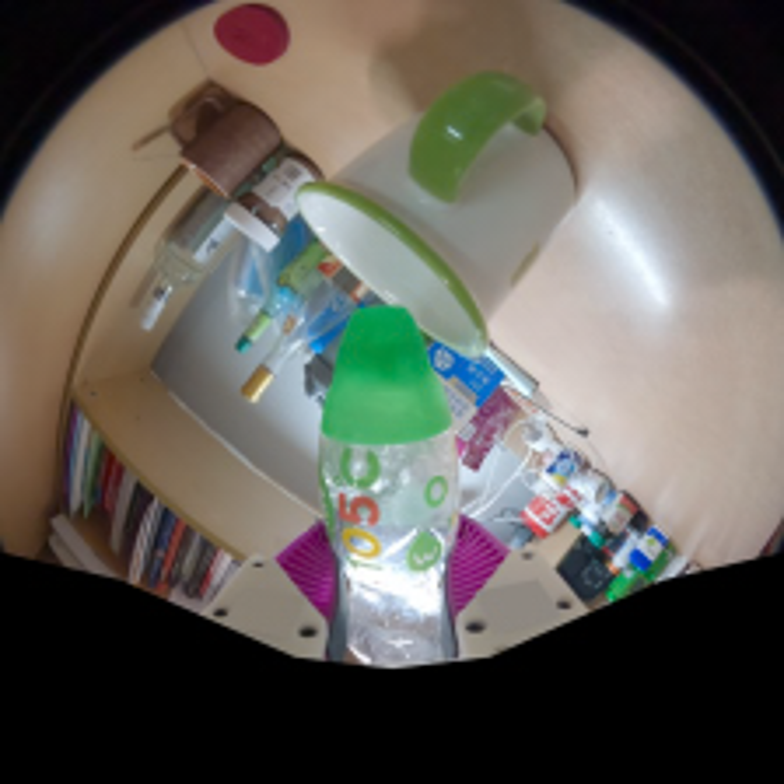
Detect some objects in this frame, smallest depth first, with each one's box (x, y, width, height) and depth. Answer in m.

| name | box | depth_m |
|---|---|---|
| clear glass bottle | [140, 189, 98, 140] | 0.316 |
| book | [168, 528, 32, 60] | 0.364 |
| book | [186, 539, 31, 59] | 0.371 |
| book | [200, 550, 31, 48] | 0.377 |

